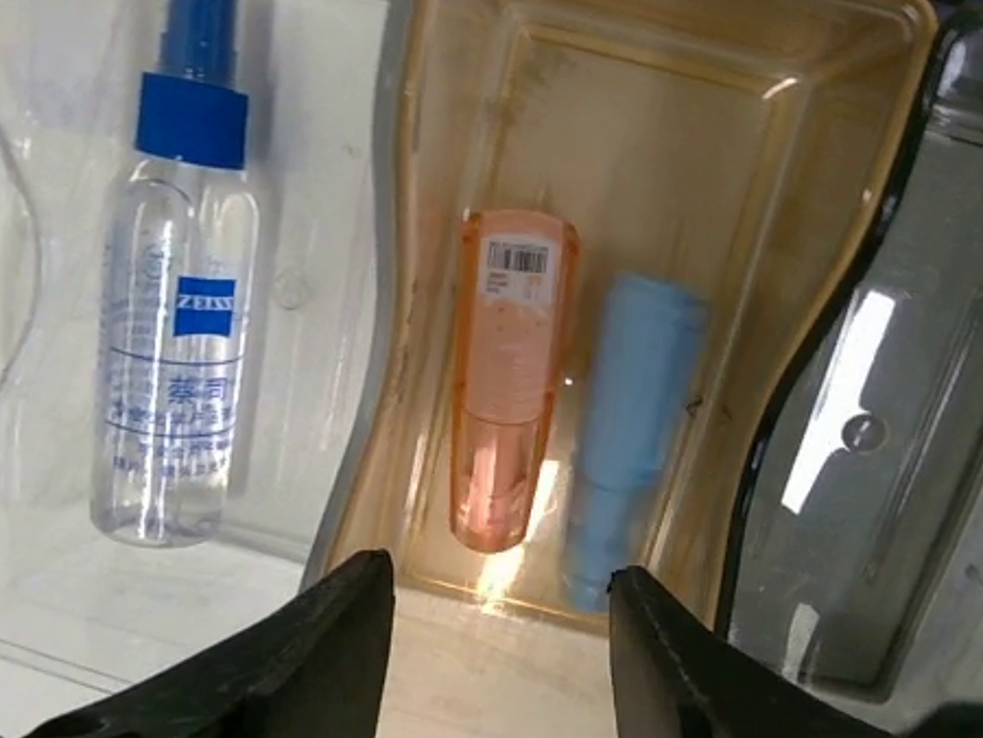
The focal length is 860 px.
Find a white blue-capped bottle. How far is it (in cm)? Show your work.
Location: (184, 234)
Endpoints: (107, 247), (253, 261)
Size in pixels = √((253 − 107)² + (261 − 247)²) = 147 px
Actual size ≈ 3.0 cm
Depth = focal length × actual size ÷ size in pixels = 860 × 3.0 ÷ 147 = 17.6 cm
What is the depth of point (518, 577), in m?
0.235
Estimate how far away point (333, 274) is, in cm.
21.2
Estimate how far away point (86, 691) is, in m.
0.263
